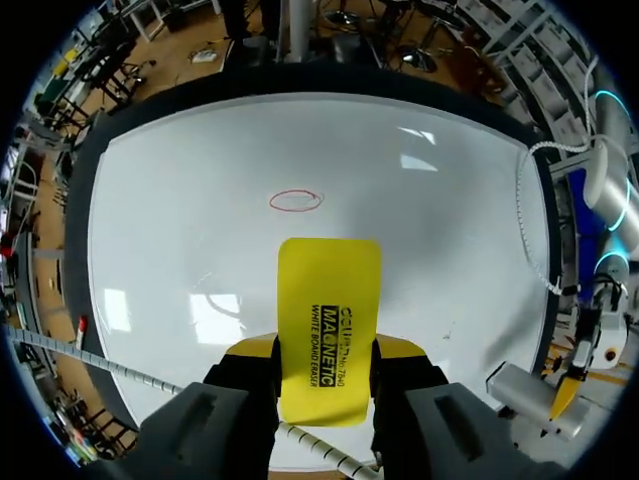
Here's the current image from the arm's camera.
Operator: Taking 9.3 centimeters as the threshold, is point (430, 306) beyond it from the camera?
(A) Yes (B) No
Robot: A
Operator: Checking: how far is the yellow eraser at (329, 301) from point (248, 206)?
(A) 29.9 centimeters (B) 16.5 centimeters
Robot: B
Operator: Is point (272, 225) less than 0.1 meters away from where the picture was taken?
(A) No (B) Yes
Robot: A
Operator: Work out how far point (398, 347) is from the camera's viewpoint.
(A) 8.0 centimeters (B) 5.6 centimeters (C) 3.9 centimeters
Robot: A
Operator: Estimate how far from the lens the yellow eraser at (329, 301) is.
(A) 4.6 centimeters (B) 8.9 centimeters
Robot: B
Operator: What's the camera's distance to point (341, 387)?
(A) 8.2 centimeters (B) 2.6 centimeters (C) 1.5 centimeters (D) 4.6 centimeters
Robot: A
